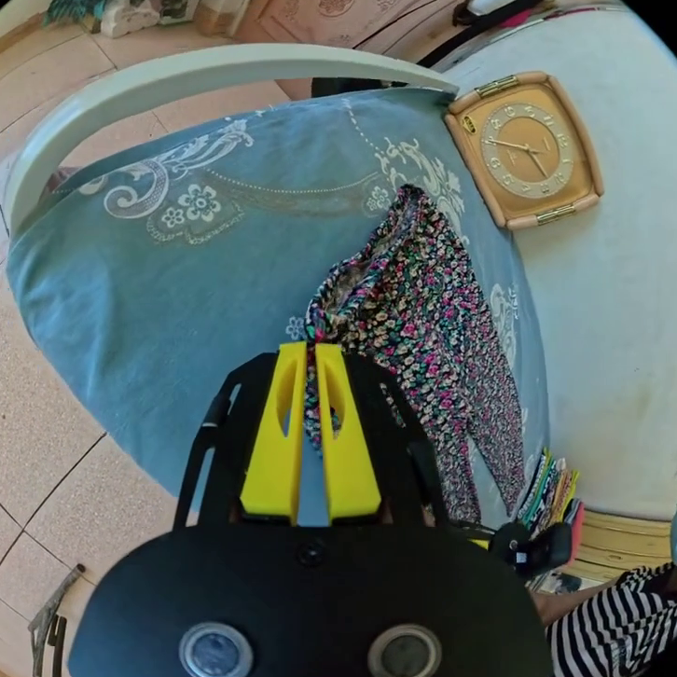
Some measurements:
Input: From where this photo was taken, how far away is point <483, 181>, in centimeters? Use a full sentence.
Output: Measured from the camera, point <483, 181> is 66.4 centimeters away.
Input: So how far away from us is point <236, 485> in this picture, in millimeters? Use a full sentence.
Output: Along the camera's viewing axis, point <236, 485> is 61 millimeters out.
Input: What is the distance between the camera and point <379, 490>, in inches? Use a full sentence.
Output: Measured from the camera, point <379, 490> is 2.5 inches away.
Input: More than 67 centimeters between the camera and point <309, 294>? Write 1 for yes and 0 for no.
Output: 0
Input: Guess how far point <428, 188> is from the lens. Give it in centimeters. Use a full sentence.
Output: From the lens, point <428, 188> is about 46.4 centimeters away.
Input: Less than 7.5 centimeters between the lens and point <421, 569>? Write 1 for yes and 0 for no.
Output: 1
